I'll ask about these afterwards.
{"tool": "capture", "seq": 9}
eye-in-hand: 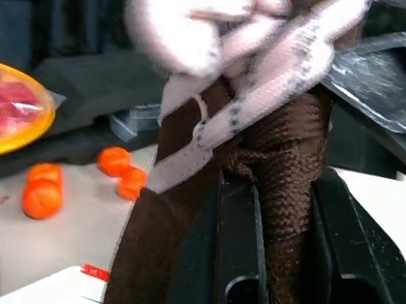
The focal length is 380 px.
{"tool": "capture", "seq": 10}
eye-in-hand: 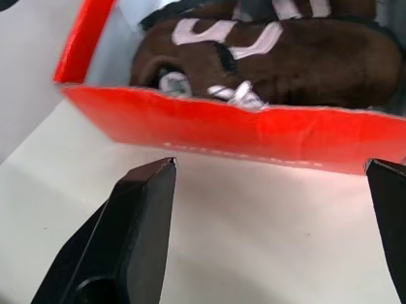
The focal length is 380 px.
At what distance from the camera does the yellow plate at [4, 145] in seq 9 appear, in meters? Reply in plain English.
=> In camera coordinates, the yellow plate at [4, 145] in seq 9 has a depth of 0.379 meters.
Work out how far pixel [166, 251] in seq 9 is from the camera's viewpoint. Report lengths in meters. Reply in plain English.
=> In camera coordinates, pixel [166, 251] in seq 9 has a depth of 0.104 meters.
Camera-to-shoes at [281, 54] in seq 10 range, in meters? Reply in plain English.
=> Relative to the camera, the shoes at [281, 54] in seq 10 sits at a depth of 0.210 meters.
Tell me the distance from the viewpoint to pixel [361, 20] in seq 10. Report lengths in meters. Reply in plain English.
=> Relative to the camera, pixel [361, 20] in seq 10 sits at a depth of 0.215 meters.
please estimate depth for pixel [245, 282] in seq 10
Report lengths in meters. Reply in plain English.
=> The picture puts pixel [245, 282] in seq 10 at a depth of 0.238 meters.
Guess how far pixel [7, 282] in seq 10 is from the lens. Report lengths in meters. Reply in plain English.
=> By my estimate, pixel [7, 282] in seq 10 is 0.276 meters from the camera.
